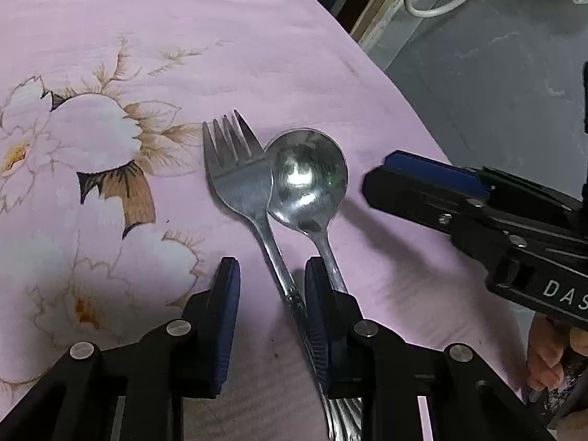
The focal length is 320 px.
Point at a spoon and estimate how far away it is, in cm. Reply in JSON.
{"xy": [309, 166], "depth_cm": 13.7}
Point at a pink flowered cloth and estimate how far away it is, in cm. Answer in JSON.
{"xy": [30, 196], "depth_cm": 10.0}
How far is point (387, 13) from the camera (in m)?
0.71
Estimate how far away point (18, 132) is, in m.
0.11
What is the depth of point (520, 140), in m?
0.53
